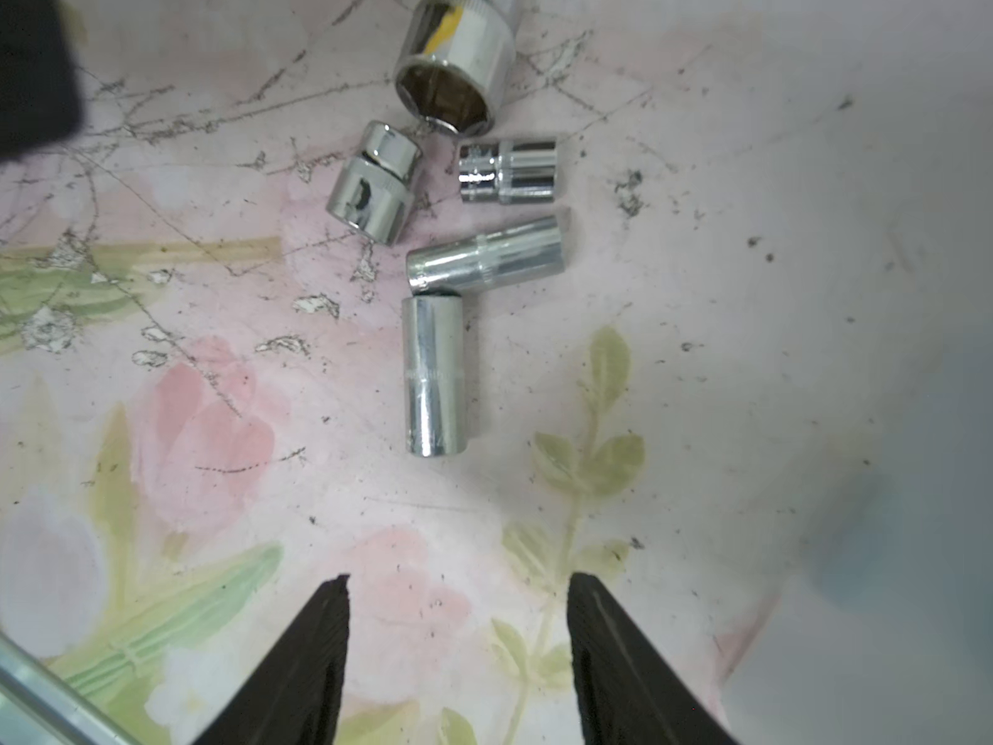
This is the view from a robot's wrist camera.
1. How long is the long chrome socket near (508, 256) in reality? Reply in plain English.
0.047 meters or so.
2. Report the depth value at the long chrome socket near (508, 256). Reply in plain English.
Around 0.126 meters.
